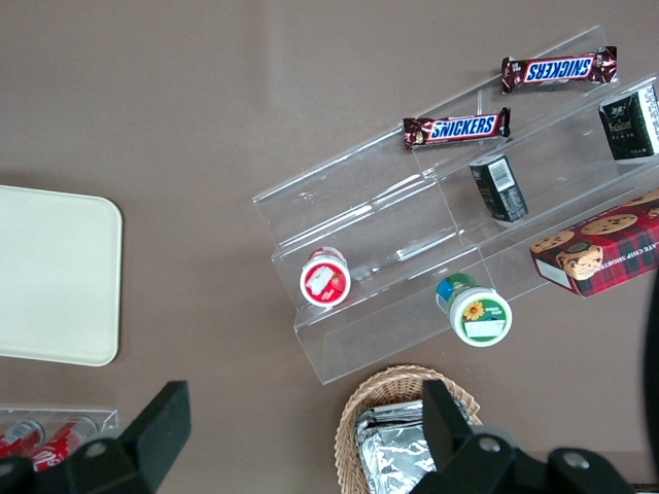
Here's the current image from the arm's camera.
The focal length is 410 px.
**Question:** From this vantage point, how far off is the point at (390,244)? Measure in centimeters. A rough figure will do.
**Answer:** ~57 cm

**Question:** Who's farther from the camera here, the point at (515,120) or the point at (306,424)?
**Answer:** the point at (306,424)

**Question:** What's the depth of the point at (370,125) in this frame? Measure in centimeters. A rough figure will do.
**Answer:** ~55 cm

**Question:** the depth at the point at (552,217)? Measure in centimeters. A rough figure will do.
**Answer:** ~55 cm

**Question:** Would you say the point at (115,136) lies more than 30 cm from where the camera is?
**Answer:** yes

**Question:** Give me the depth of the point at (395,344). Measure in centimeters. A rough figure will do.
**Answer:** ~49 cm

